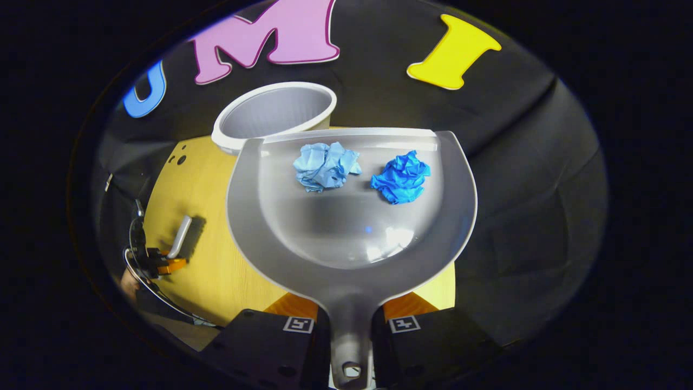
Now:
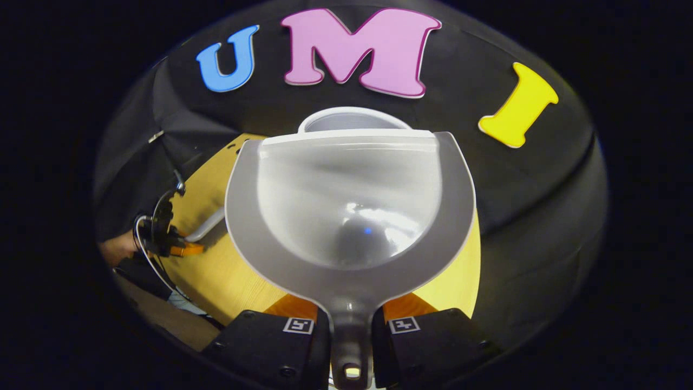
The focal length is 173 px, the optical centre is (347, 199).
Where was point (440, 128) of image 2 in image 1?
[365, 84]
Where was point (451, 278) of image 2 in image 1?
hidden
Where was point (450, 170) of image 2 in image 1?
moved
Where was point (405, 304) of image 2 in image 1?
on the gripper
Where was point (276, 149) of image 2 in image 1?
moved
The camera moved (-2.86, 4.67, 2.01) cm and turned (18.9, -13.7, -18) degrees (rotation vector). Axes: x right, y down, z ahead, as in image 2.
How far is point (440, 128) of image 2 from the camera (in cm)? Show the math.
Same point in image 1: (365, 84)
Lens distortion: too large to triangulate
Depth by eye ≈ 35.8 cm
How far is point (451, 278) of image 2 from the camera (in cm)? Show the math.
Same point in image 1: hidden, so can't triangulate
Depth by eye ≈ 34.6 cm
